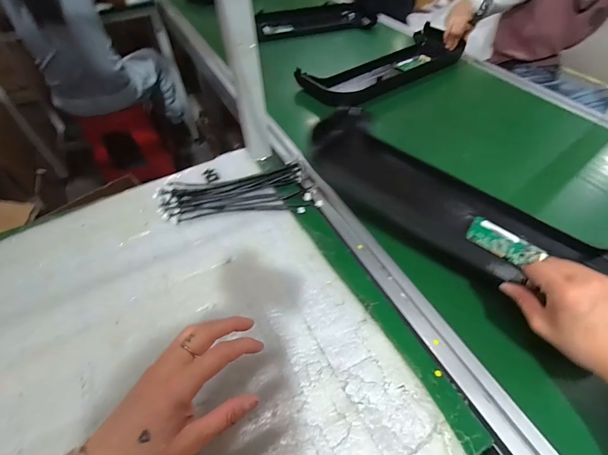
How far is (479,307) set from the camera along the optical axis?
1.392 ft

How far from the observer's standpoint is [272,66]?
1.13 metres

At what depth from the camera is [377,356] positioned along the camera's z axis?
375mm

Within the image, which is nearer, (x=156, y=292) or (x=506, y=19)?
(x=156, y=292)

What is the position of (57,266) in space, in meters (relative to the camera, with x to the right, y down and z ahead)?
(-0.374, 0.060, 0.479)

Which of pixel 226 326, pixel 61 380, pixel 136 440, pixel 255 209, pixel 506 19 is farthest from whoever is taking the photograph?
pixel 506 19

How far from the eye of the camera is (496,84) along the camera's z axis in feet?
2.69

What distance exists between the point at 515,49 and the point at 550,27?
10.9 centimetres

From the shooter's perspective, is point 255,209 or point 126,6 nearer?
point 255,209

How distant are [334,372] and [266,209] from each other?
11.06 inches

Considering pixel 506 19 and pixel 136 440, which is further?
pixel 506 19

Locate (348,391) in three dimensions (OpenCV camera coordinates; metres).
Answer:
(0.050, 0.183, 0.352)

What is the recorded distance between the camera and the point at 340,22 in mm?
1141

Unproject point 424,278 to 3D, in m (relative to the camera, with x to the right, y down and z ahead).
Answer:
(0.174, 0.073, 0.456)

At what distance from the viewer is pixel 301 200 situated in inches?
21.75

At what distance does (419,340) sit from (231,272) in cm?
26.8

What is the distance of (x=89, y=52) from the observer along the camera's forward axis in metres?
1.25

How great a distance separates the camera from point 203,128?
1.95 meters

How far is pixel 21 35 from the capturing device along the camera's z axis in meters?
1.24

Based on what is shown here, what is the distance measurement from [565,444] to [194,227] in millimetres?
542

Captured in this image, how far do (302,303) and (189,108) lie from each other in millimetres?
1905

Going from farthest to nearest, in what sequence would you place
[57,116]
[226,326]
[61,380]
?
[57,116], [61,380], [226,326]

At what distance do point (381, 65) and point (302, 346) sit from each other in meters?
0.83
